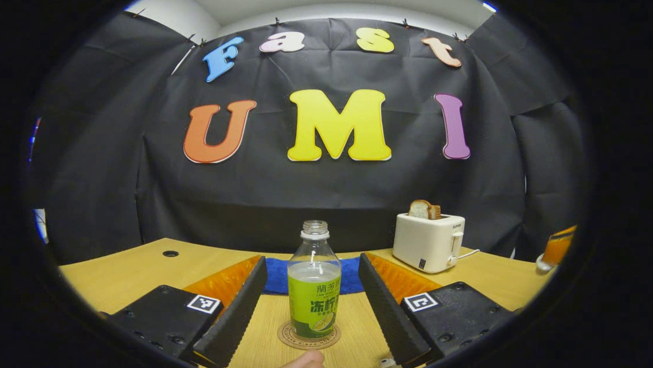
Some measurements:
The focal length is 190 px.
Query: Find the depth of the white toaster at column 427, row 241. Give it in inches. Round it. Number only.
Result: 15
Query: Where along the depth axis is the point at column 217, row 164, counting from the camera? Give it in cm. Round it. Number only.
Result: 54
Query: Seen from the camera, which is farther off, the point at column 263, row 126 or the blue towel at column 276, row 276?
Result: point at column 263, row 126
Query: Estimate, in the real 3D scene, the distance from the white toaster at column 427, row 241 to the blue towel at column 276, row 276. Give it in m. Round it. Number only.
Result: 0.36
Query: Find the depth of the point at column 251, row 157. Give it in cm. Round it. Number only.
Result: 54
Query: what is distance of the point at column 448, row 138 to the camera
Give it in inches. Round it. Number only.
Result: 23
